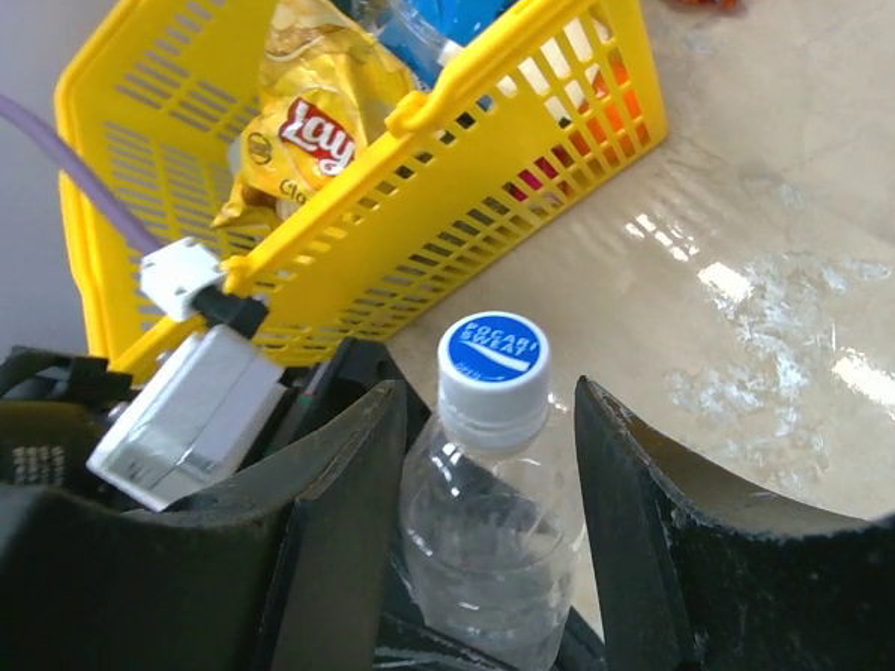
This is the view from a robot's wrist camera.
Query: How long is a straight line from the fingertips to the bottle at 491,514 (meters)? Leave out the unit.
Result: 0.053
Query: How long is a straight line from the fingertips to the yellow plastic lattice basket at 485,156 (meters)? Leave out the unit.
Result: 0.265
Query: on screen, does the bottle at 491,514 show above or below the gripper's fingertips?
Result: below
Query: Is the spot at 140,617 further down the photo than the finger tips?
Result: yes
